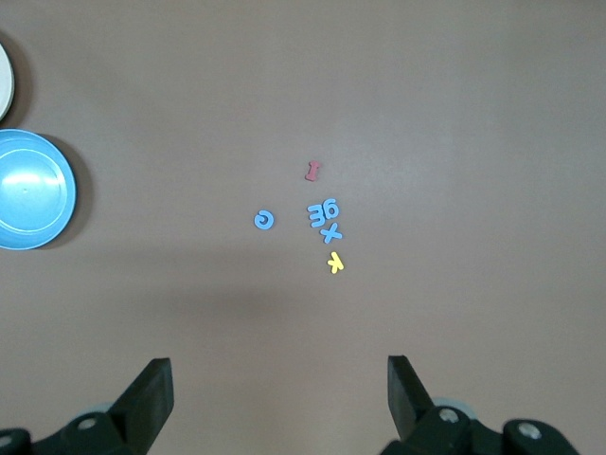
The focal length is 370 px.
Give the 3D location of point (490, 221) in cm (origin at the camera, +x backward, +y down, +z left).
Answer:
(-62.2, -1.3, -31.6)

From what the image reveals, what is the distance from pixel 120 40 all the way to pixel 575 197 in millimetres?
811

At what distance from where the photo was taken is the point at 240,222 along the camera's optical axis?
62.6 centimetres

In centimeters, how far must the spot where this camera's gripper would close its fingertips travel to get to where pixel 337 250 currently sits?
46.9

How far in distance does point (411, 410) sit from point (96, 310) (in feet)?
2.183

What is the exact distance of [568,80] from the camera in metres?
0.604

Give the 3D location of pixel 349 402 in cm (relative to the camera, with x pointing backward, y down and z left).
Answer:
(-64.7, 30.7, -7.9)

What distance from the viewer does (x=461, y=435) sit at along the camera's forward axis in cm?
9.6

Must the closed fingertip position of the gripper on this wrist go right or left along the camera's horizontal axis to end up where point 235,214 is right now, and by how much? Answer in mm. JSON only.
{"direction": "left", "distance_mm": 108}

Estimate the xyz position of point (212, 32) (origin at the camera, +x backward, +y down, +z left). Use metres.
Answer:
(-0.604, -0.326, 0.153)

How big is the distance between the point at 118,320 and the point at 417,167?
58.1 centimetres

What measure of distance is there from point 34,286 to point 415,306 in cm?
66.6

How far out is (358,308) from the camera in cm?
63.5

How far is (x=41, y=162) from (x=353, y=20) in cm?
57.4

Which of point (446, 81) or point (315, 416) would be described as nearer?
point (446, 81)

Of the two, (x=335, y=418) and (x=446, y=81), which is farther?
(x=335, y=418)

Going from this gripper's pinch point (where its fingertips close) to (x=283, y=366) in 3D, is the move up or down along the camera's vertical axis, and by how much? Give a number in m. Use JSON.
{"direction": "down", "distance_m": 0.182}

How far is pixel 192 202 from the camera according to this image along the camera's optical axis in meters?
0.624

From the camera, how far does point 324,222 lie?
0.623m

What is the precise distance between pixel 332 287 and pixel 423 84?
373 mm

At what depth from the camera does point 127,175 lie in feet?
2.039

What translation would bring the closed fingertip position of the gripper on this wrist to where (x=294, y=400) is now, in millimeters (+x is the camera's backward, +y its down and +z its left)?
(-484, 244, 7)

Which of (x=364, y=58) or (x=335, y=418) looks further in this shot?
(x=335, y=418)

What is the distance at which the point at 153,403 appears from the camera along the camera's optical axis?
0.130m

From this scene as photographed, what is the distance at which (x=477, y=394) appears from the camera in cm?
64.4
